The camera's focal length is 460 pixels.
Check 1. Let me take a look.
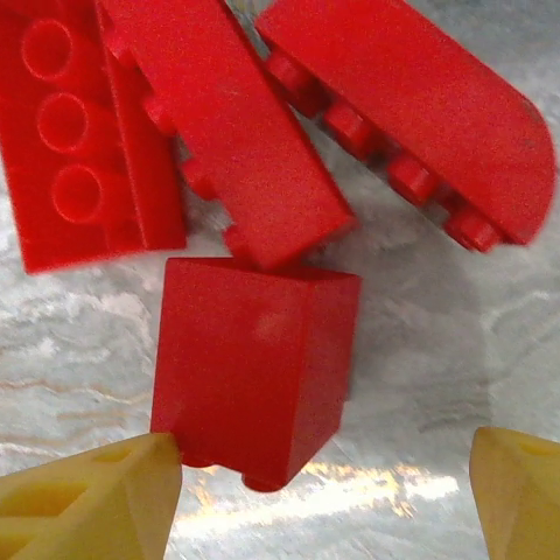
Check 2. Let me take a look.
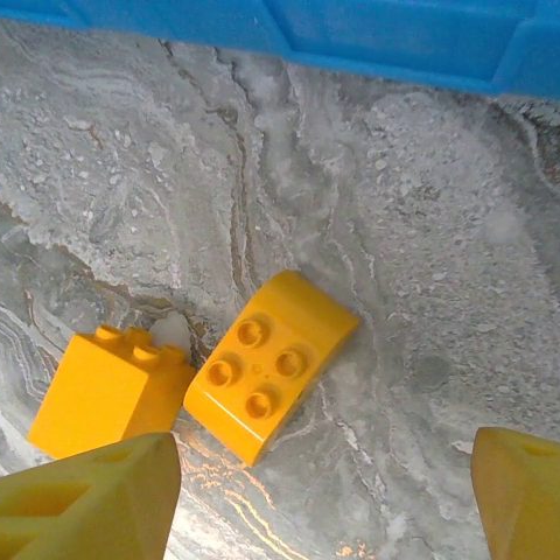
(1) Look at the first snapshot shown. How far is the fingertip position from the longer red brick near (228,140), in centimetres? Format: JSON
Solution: {"result_cm": 6.5}
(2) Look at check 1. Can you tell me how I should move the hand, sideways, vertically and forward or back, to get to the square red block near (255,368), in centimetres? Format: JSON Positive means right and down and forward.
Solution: {"right_cm": -1.3, "down_cm": -2.1, "forward_cm": 0.0}
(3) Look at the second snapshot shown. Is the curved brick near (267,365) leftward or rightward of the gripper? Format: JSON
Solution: {"result": "left"}
